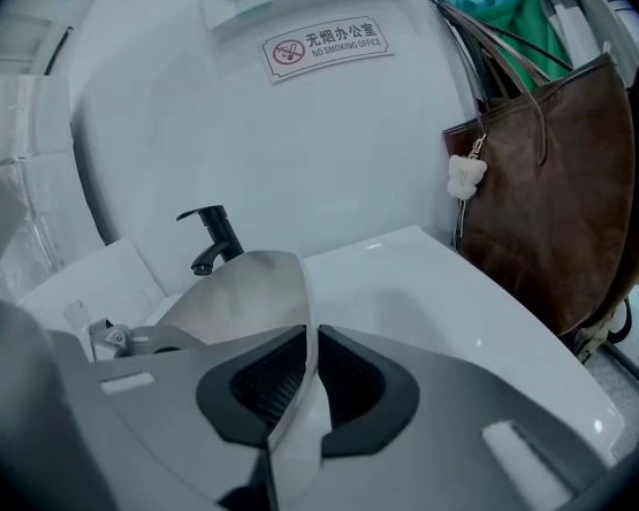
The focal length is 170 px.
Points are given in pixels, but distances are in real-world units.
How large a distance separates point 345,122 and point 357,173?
102mm

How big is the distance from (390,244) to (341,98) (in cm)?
29.9

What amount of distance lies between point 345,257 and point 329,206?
108mm

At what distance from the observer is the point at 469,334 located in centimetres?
13.9

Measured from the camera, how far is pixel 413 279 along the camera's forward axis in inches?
9.24

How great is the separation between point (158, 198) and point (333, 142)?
0.44 metres

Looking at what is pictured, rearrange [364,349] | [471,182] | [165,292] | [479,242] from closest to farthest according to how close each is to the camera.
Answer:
[364,349] → [471,182] → [479,242] → [165,292]

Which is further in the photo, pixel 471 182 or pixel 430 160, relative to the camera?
pixel 430 160

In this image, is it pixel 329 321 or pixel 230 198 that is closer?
pixel 329 321

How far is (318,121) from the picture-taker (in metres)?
0.28

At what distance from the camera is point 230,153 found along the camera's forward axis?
0.982 feet

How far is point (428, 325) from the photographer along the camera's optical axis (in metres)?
0.17

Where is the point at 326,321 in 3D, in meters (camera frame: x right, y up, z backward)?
(0.010, -0.092, -0.236)

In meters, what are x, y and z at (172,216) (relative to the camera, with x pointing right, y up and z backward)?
(-0.370, 0.090, -0.352)

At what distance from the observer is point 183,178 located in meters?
0.32

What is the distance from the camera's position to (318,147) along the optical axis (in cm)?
29.8

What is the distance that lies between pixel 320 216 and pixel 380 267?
15.9 cm

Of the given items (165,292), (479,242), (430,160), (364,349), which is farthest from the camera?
(165,292)

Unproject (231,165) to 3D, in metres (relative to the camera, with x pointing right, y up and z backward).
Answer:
(-0.182, 0.185, -0.309)

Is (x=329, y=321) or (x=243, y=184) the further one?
(x=243, y=184)

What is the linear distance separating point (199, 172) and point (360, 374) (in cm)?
43.9

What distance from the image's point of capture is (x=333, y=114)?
270 mm

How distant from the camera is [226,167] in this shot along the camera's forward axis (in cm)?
31.1
